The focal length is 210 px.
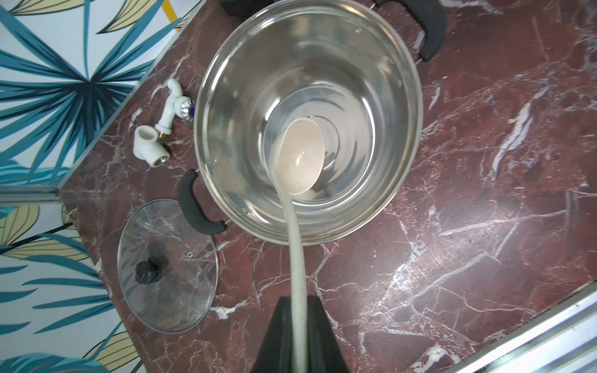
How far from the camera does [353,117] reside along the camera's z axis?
1.076ft

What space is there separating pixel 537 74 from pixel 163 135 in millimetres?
592

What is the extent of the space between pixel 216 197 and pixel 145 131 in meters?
0.249

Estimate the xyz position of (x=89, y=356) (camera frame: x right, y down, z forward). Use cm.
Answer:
(-42.0, 32.3, 41.9)

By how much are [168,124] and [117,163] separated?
16.8 cm

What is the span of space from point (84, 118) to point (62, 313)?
0.384 meters

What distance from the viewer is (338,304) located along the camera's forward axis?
1.088ft

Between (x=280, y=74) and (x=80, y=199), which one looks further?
(x=80, y=199)

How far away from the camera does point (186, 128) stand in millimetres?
410

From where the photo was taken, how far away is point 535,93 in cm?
27.3

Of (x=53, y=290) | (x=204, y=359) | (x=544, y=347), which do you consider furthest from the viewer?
(x=53, y=290)

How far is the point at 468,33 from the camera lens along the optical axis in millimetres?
294

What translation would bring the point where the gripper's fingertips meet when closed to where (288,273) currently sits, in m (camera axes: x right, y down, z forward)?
(-0.017, 0.088, 0.258)

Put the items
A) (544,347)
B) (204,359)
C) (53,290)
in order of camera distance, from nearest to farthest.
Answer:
1. (544,347)
2. (204,359)
3. (53,290)

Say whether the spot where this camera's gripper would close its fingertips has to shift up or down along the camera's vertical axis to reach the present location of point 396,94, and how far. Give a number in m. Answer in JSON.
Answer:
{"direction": "up", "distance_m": 0.146}

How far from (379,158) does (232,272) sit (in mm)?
307

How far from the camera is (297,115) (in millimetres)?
348

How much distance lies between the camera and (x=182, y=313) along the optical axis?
403mm

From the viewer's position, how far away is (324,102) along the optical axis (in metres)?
0.338

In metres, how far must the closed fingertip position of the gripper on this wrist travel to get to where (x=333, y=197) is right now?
0.243

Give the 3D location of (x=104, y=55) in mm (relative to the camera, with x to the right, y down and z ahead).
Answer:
(-368, -232, 396)

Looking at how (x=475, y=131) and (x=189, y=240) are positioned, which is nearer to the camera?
(x=475, y=131)

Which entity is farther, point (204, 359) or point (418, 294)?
point (204, 359)

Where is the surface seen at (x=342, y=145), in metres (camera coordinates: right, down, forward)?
(0.071, -0.060, 0.334)

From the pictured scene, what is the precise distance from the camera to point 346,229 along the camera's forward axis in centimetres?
21.7

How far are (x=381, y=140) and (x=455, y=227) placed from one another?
0.509 ft

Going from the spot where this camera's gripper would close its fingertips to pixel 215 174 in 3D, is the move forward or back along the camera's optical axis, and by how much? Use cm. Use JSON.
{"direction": "forward", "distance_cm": 17.2}
